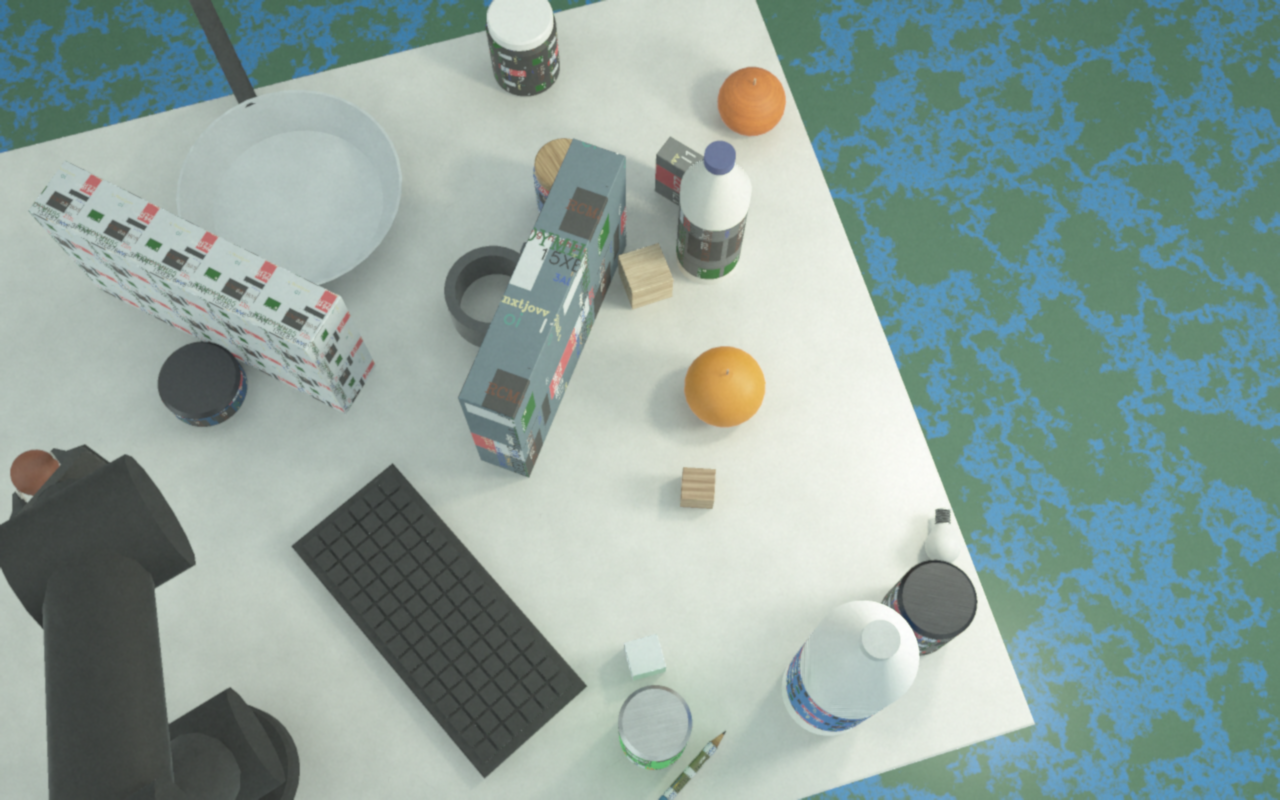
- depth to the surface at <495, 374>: 1.23m
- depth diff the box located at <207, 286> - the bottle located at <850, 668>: 0.19m
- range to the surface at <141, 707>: 0.91m
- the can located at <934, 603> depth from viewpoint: 1.25m
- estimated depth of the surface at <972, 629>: 1.35m
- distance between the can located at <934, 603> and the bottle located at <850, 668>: 0.21m
